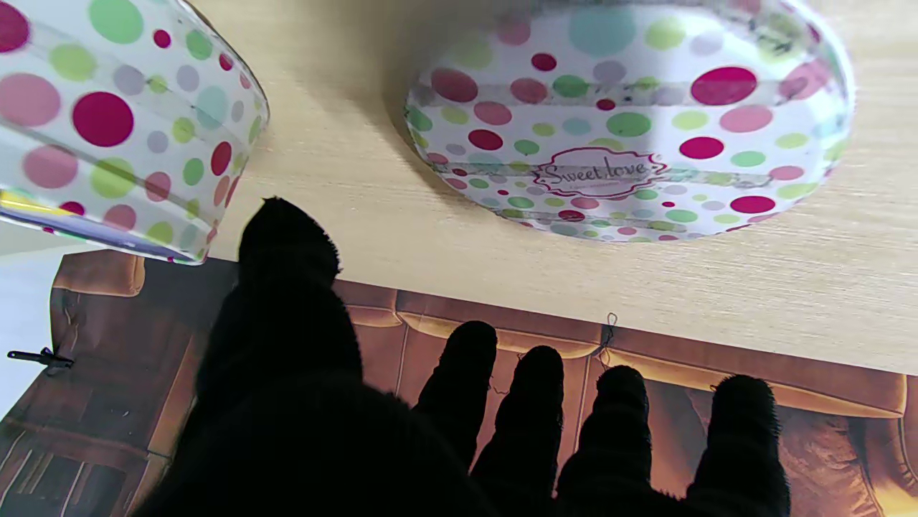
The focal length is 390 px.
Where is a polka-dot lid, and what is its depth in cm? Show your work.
Position in the image: (639, 123)
Endpoints: (407, 123), (850, 119)
Size in the image = sqrt((850 - 407)^2 + (123 - 119)^2) = 443 px
Physical size ≈ 11.7 cm
Distance from the camera = focal length * physical size / size in the image = 390 * 11.7 / 443 = 10.3 cm
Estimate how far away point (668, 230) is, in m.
0.165
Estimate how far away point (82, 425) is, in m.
0.763
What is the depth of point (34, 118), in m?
0.094
